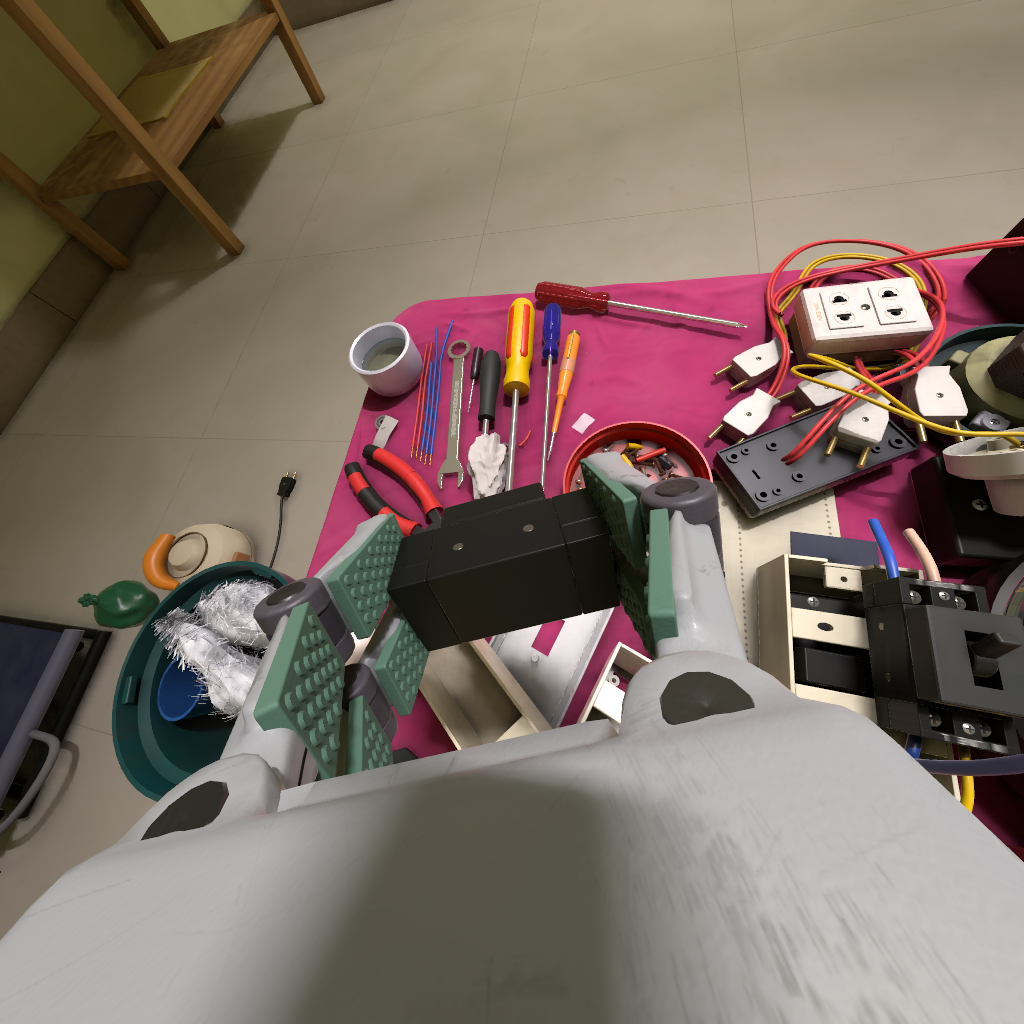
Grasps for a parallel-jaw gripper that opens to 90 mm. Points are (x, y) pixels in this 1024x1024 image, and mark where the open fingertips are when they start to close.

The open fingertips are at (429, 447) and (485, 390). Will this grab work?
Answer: No

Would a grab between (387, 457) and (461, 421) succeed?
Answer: No

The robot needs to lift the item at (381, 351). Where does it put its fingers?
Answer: [[364, 399], [430, 346]]

